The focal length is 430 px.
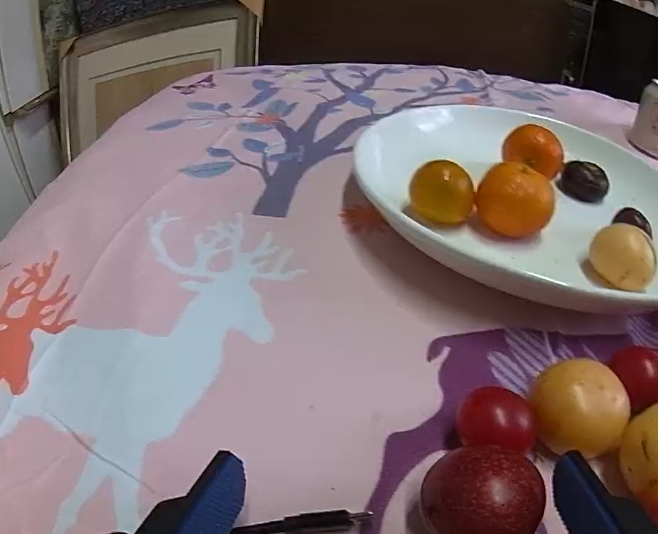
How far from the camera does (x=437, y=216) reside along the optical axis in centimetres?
23.6

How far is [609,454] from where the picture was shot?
13.6 centimetres

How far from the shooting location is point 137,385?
0.569 ft

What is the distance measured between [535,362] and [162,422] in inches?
6.58

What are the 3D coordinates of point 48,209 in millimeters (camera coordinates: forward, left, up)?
(295, 228, 56)

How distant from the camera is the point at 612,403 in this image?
130 millimetres

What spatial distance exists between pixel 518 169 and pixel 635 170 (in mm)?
167

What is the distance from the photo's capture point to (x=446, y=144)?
12.94 inches

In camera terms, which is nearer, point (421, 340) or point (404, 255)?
point (421, 340)

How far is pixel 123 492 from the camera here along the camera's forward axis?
13.6 centimetres

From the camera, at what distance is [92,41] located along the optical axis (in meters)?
1.043

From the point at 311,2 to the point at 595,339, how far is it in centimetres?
111.9

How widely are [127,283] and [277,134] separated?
0.209 metres

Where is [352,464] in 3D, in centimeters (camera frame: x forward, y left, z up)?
(14.7, -0.7, -7.2)

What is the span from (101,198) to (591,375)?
33.2 centimetres

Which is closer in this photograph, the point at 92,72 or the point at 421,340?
the point at 421,340

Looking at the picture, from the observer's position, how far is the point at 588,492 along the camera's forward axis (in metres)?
0.078

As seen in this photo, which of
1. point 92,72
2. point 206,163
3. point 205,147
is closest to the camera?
point 206,163

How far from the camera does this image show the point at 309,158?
1.103 ft

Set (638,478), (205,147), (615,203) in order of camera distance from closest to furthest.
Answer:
1. (638,478)
2. (615,203)
3. (205,147)

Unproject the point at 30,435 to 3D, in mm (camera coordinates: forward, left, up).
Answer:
(152, 140, -67)

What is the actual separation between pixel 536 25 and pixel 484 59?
185 millimetres
